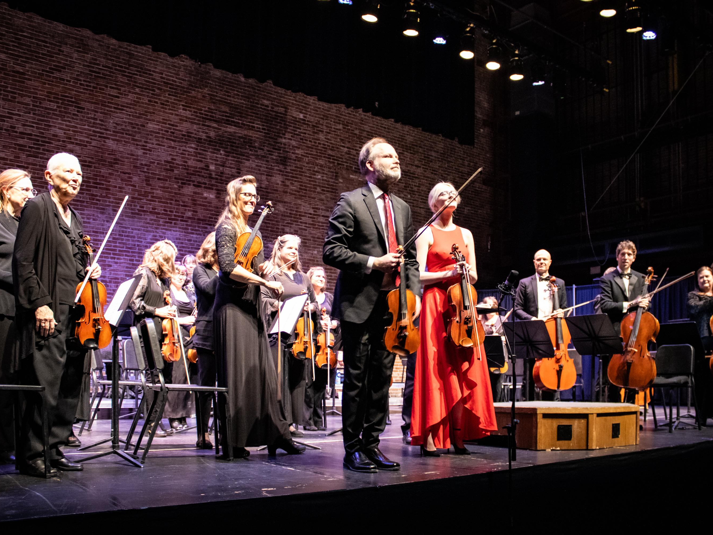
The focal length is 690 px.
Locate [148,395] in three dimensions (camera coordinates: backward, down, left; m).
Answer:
(-6.18, 1.15, 1.87)

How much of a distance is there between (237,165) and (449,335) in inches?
306

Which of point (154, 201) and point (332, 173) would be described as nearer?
point (154, 201)

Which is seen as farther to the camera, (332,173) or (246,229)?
(332,173)

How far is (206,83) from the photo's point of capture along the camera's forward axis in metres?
10.7

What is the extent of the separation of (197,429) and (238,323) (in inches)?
41.9

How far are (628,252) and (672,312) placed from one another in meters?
7.01

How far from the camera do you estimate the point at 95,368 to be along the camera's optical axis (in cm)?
694

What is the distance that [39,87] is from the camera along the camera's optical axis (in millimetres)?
9153

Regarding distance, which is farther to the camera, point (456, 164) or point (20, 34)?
point (456, 164)

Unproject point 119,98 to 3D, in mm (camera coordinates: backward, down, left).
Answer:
(-9860, -2422, 3391)

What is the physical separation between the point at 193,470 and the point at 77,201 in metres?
6.96

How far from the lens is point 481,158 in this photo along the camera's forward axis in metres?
14.9

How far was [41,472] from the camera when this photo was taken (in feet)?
10.2

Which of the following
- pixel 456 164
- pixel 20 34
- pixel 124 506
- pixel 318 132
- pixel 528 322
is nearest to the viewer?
pixel 124 506

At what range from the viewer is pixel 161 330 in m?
5.18

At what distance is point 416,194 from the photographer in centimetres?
1353

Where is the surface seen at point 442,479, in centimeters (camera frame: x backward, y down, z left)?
(-308, 95, -39)

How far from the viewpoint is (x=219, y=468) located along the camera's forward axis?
11.3 feet

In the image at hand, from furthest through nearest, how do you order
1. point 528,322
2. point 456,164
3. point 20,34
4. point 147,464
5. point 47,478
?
1. point 456,164
2. point 20,34
3. point 528,322
4. point 147,464
5. point 47,478

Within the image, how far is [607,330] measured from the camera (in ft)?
18.8

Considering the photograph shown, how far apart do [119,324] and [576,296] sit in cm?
1031

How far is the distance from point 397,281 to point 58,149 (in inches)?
292
